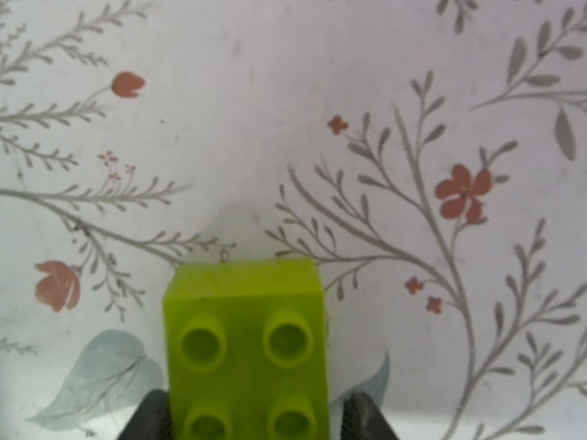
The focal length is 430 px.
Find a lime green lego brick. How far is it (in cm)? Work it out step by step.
Pixel: (244, 312)
Endpoints: (172, 419), (327, 412)
Apparent span = √((327 - 172)² + (419 - 412)²) = 155 px
Actual span ≈ 3.0 cm
Depth = focal length × actual span / apparent span = 430 × 3.0 / 155 = 8.3 cm
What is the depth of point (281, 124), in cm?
9.8
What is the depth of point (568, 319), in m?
0.104
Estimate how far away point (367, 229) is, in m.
0.101
